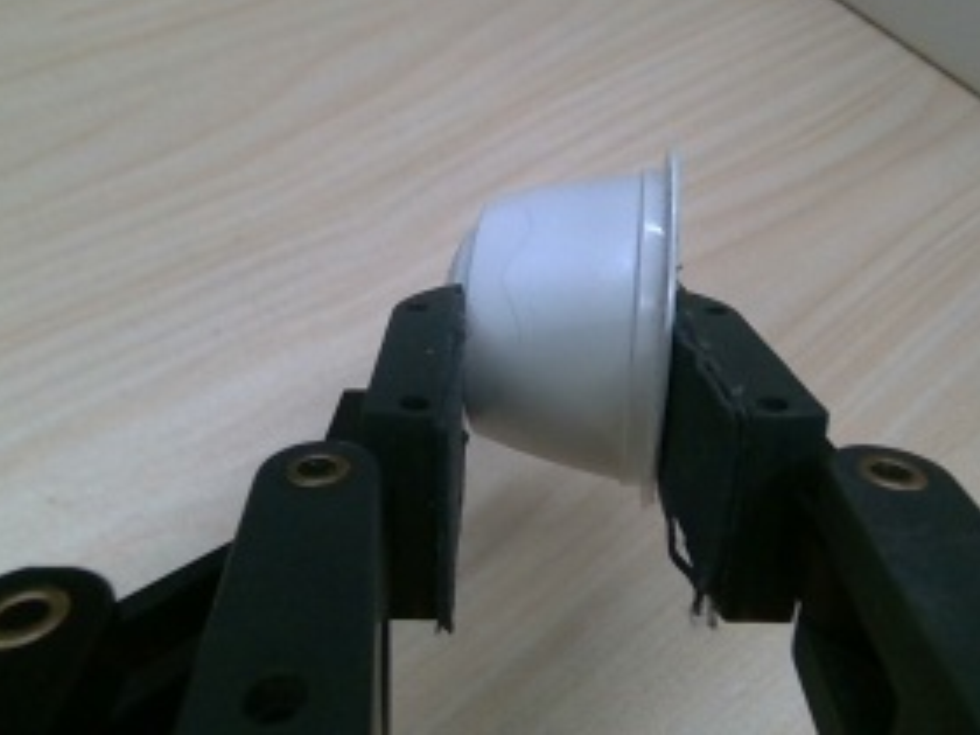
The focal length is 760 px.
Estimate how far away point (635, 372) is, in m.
0.093
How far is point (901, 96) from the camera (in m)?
0.241
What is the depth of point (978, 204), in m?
0.215
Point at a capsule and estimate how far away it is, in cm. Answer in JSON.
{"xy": [575, 330], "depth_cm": 9.4}
